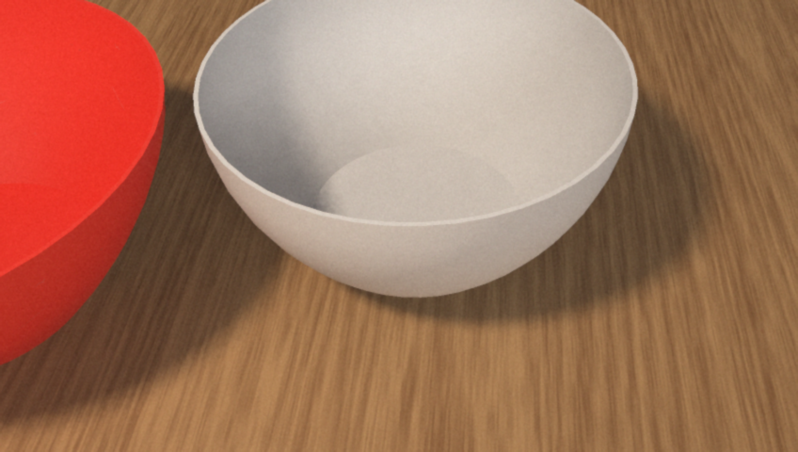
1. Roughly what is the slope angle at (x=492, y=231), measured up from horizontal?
86°
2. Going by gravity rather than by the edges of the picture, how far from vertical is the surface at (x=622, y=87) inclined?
6°
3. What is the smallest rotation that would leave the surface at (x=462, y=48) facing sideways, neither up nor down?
24°
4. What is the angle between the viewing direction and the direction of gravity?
45°
